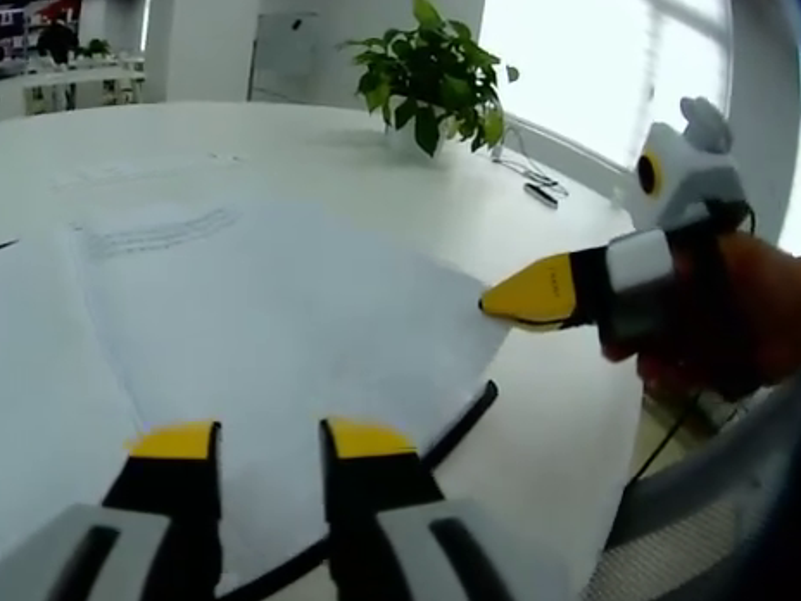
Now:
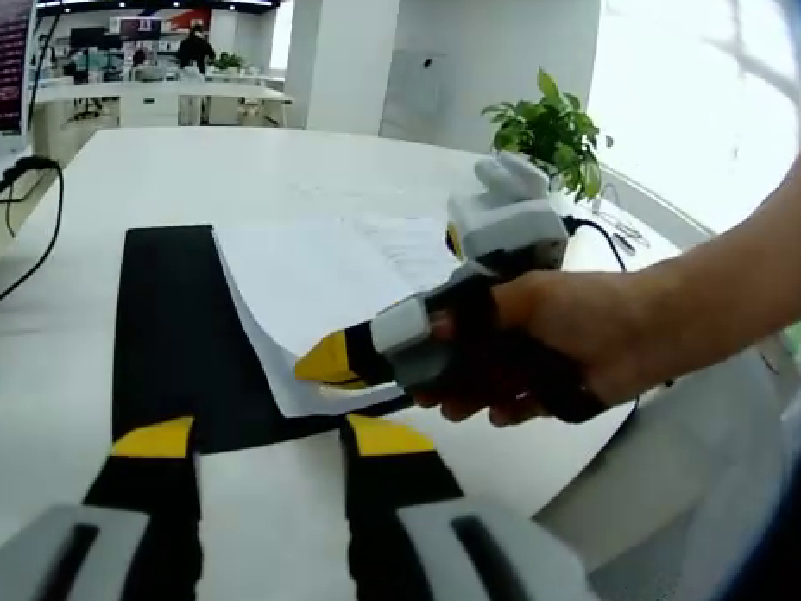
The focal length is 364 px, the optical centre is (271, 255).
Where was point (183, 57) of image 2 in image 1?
[42, 49]
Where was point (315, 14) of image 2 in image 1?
out of view
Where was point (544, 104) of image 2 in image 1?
[422, 33]
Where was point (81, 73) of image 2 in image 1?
out of view
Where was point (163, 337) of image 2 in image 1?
out of view
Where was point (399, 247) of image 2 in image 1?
[143, 269]
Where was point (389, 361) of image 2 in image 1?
moved
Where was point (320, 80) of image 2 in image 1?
[178, 53]
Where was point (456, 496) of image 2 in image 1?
on the gripper
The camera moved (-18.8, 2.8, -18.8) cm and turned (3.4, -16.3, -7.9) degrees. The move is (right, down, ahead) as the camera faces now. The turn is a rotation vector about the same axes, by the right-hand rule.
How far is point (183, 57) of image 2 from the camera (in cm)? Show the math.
Match in image 1: (42, 49)
Lens distortion: too large to triangulate
Depth ≈ 397.2 cm
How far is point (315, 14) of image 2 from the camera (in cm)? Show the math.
Match in image 1: out of view, so can't triangulate
Depth ≈ 250.9 cm
